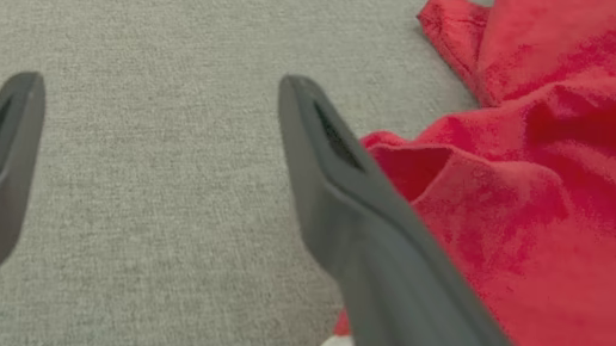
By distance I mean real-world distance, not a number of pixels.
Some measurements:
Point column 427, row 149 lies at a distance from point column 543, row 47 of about 0.091 metres.
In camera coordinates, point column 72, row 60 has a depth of 0.257 metres.
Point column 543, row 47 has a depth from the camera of 0.266 metres.
